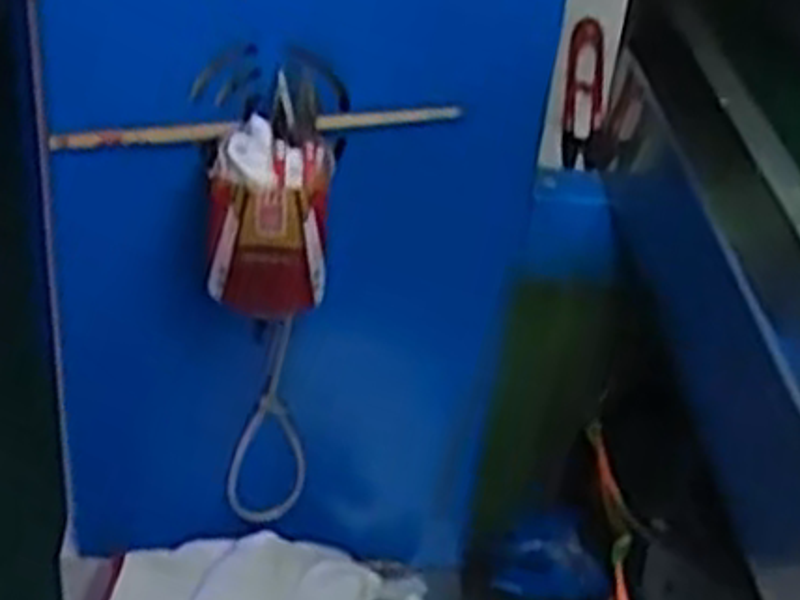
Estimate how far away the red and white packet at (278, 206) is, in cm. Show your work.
Opposite edges: (265, 119), (252, 319)
Physical size ≈ 10.9 cm
Size in the image = sqrt((265 - 252)^2 + (319 - 119)^2) = 200 px
Focal length ≈ 1300 px
Depth = focal length * physical size / size in the image = 1300 * 10.9 / 200 = 70.8 cm
